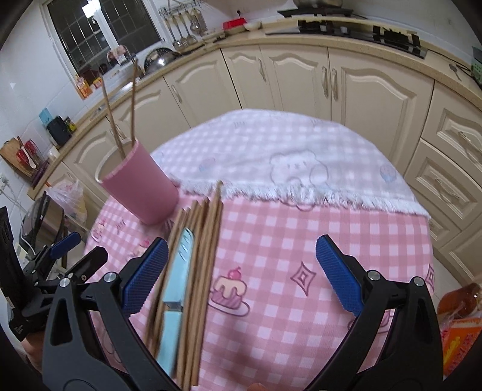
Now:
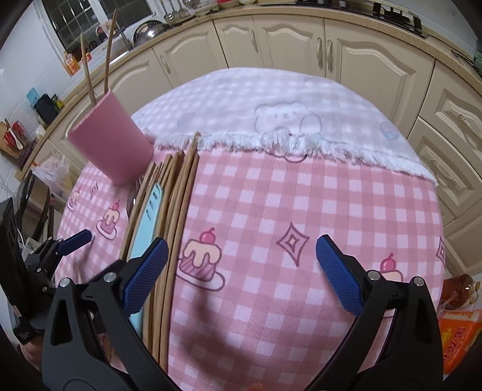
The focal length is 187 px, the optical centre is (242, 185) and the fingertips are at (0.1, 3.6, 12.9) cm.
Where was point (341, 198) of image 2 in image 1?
[343, 240]
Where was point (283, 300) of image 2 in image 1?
[296, 321]
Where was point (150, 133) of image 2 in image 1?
[175, 177]
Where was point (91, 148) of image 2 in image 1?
[123, 193]
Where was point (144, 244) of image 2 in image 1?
[179, 279]
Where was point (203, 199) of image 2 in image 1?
[229, 243]
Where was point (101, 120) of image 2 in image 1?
[132, 170]
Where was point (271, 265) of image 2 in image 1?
[286, 295]
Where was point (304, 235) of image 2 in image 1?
[312, 272]
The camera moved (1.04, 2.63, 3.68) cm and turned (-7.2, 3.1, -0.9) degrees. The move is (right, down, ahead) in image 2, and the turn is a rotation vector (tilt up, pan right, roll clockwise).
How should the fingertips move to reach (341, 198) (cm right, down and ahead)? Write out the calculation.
Same point in image 1: (343, 240)
Lens distortion: too large to triangulate
Depth by eye ≈ 14.4 cm
Right of the camera ≈ 8.5 cm
Down from the camera ≈ 1.2 cm
From the fingertips = (right, down, depth) - fingertips = (8.5, 1.2, 14.4) - (0.1, 3.6, 12.9) = (8.4, -2.4, 1.5) cm
Would the fingertips close on that exact spot? no
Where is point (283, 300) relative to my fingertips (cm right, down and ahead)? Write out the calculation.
Same point in image 1: (296, 321)
Lens distortion: too large to triangulate
Depth by eye ≈ 11.4 cm
Right of the camera ≈ 2.9 cm
Down from the camera ≈ 8.4 cm
From the fingertips = (right, down, depth) - fingertips = (2.9, 8.4, 11.4) - (0.1, 3.6, 12.9) = (2.8, 4.8, -1.5) cm
Would the fingertips close on that exact spot? no
